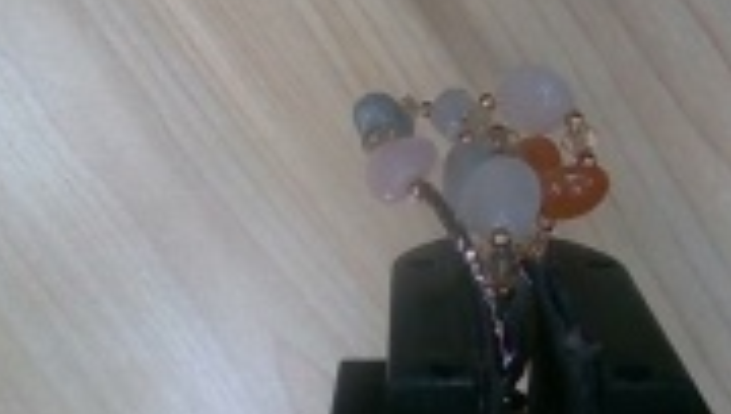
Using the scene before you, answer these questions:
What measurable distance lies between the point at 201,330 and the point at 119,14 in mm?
78

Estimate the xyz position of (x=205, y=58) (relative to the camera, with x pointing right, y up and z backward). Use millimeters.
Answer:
(-38, 35, -216)

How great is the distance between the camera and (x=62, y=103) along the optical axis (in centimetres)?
21.7

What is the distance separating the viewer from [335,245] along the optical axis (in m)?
0.214

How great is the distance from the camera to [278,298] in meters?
0.214

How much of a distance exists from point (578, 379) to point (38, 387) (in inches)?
6.76

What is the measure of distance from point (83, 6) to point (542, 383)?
6.53 inches

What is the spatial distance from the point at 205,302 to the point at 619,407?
0.501 ft

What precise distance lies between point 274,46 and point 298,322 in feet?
0.217

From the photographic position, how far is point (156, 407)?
21.5 centimetres

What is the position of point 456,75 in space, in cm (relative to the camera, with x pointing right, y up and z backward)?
(2.2, 3.1, -21.3)

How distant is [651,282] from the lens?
0.210m

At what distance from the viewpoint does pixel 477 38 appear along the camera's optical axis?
213 mm

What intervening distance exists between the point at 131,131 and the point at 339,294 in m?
0.063

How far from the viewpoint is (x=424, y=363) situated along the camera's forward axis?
8.1 centimetres

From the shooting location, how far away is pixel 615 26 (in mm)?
211

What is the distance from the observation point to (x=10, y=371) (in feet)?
0.712

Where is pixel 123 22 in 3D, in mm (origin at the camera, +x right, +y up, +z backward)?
(-57, 43, -217)
